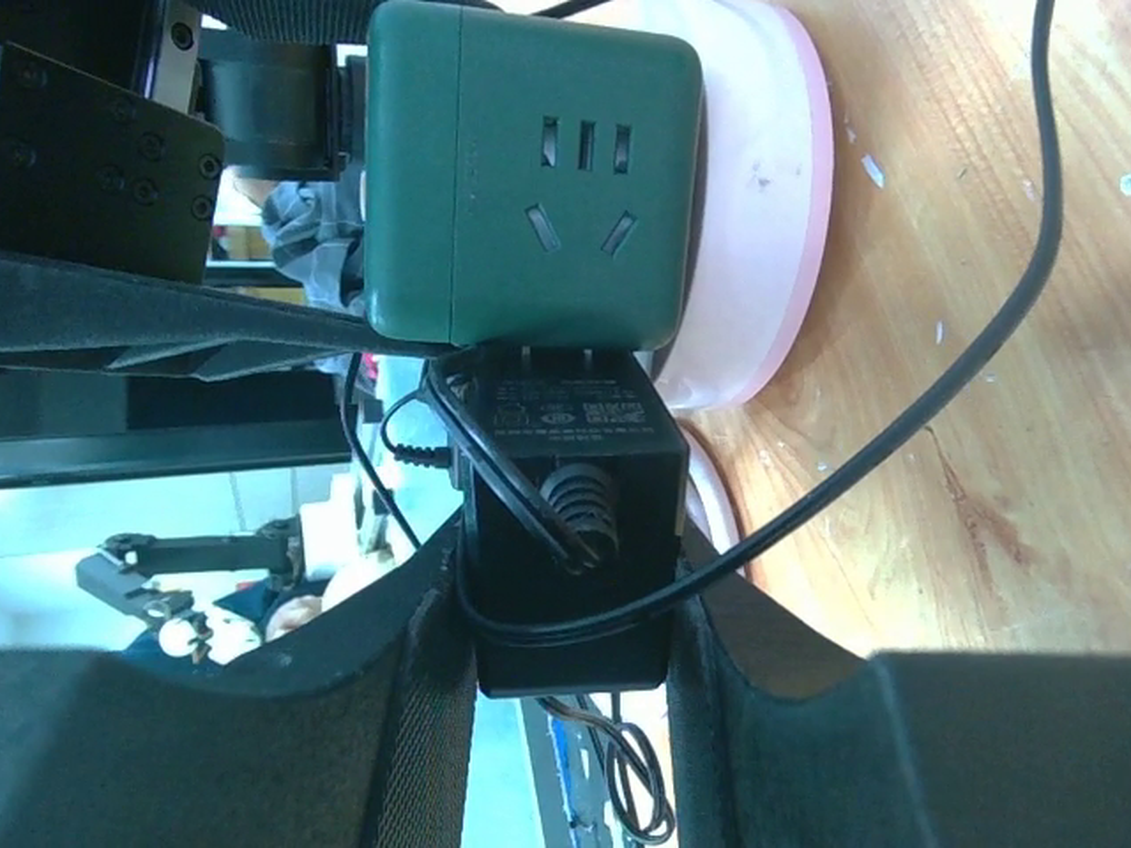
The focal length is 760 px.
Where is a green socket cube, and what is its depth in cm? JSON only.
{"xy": [531, 110], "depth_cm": 12.5}
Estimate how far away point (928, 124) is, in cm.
14.3
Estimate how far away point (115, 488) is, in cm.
379.0
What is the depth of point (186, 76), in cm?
18.1
